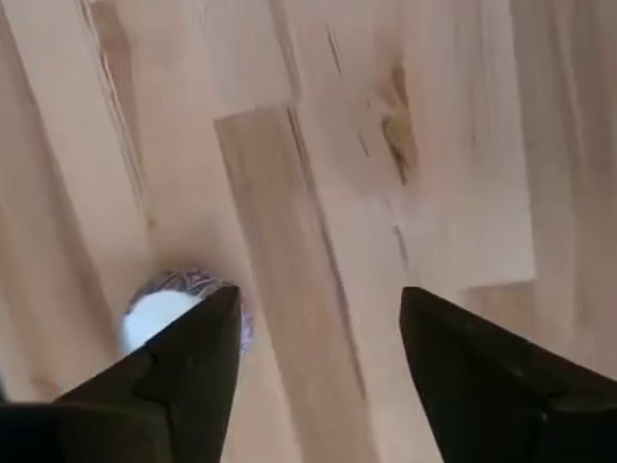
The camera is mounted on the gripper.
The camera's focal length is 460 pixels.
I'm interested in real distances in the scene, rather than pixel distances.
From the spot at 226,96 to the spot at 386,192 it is 86 mm.
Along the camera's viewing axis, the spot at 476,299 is 225 mm out.
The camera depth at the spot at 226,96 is 209 mm.
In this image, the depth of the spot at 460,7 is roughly 186 mm.
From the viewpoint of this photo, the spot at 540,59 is 189 mm away.
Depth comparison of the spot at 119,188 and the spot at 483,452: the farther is the spot at 119,188.
